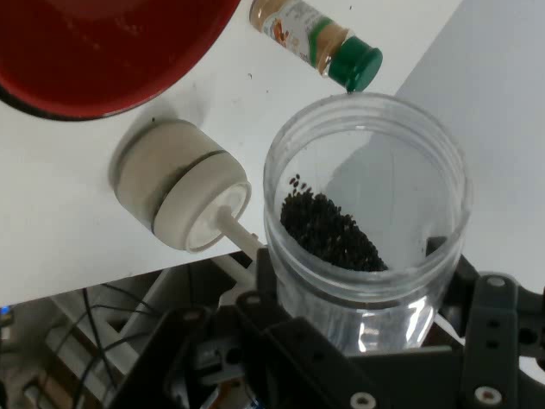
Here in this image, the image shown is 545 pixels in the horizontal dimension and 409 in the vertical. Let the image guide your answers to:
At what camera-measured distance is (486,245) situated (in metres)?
1.114

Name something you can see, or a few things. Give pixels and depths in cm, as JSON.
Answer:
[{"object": "red bowl", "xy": [100, 49], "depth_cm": 25.4}, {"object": "jar", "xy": [366, 205], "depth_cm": 19.3}]

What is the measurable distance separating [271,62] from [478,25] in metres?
0.717

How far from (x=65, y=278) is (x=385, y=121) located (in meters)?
0.335

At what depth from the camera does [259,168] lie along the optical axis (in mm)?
603

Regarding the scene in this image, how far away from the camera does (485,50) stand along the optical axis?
3.350 feet

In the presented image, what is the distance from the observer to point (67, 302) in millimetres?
987

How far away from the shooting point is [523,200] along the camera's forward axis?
3.443 feet

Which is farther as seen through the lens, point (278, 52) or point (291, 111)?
point (291, 111)

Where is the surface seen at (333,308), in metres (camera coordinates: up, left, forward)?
(-0.032, -0.019, 0.160)

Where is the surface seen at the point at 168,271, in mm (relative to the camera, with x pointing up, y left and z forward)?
(-182, 282, 1417)

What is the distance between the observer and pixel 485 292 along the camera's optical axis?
5.59 inches

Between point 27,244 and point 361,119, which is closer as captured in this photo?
point 361,119

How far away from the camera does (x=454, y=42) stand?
41.28 inches

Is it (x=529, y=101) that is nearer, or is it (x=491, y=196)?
(x=529, y=101)

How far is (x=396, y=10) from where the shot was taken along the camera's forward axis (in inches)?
24.51

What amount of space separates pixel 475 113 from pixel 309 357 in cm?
105.7

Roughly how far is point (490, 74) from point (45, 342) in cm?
143.6
